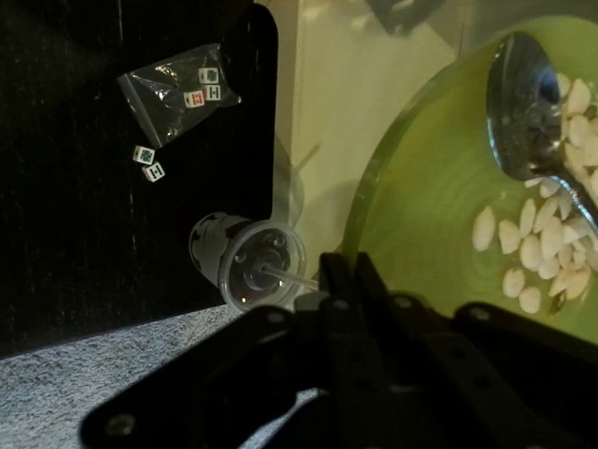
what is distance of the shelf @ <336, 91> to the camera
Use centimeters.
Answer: Roughly 51.5 centimeters.
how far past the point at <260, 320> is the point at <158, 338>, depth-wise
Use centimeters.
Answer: Roughly 89.9 centimeters.
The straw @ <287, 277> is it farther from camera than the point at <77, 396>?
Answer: No.
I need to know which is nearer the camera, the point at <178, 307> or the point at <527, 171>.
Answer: The point at <527, 171>.
